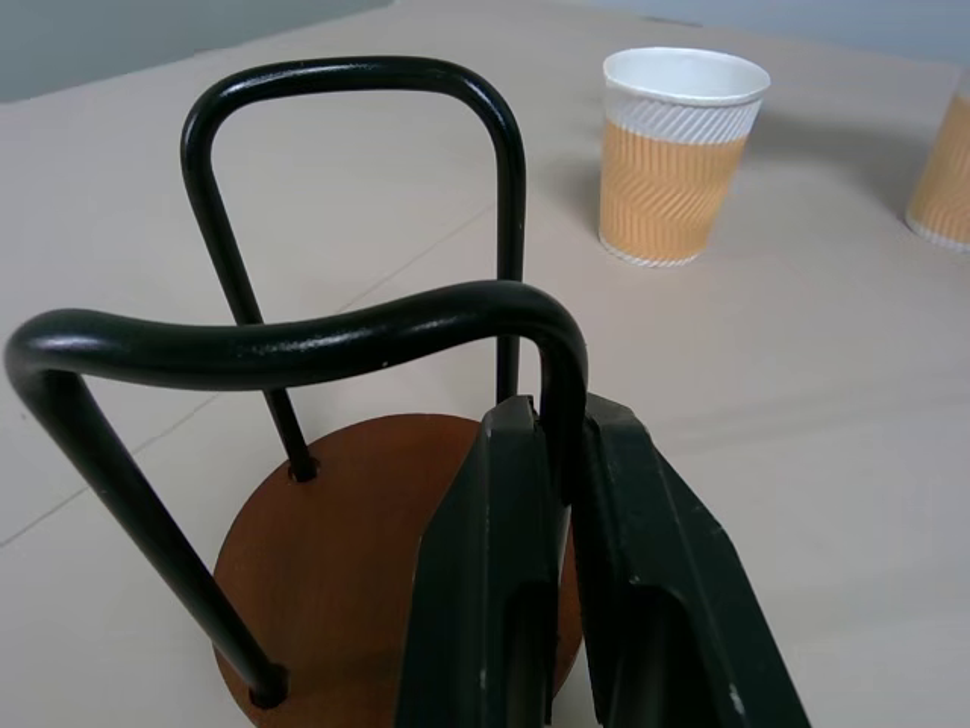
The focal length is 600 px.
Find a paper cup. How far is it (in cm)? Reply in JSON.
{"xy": [682, 105], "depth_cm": 24.5}
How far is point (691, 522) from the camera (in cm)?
6.5
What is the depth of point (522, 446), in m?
0.073
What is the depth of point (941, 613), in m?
0.168
